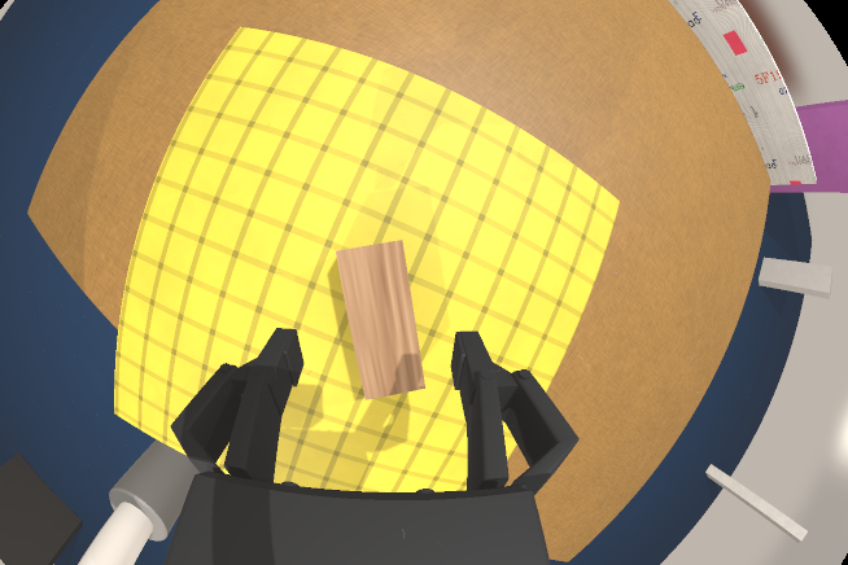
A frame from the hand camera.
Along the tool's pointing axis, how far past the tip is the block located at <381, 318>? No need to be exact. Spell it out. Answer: Fifty-four millimetres
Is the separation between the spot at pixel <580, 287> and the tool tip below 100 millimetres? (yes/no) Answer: No
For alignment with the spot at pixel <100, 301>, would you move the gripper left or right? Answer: Left
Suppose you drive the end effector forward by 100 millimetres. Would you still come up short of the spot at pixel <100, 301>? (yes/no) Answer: No
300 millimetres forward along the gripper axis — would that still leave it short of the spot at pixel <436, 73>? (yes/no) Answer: No
